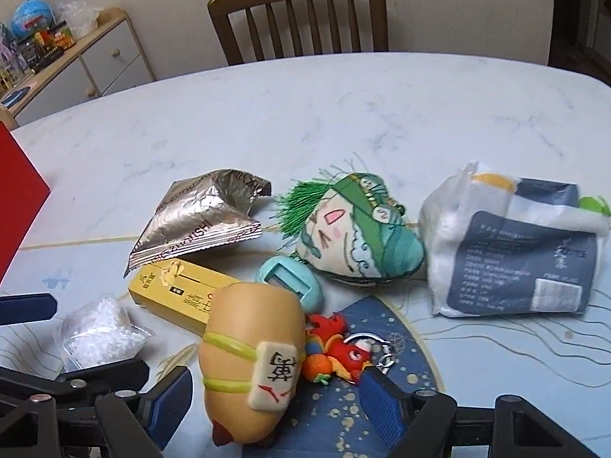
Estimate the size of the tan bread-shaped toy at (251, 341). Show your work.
True size ≈ 7.3 cm
Opposite edges: (251, 282), (251, 443)
Size in the image = 443 − 282 = 161 px
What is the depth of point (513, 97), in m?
0.31
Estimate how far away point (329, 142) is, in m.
0.32
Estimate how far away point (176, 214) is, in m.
0.24
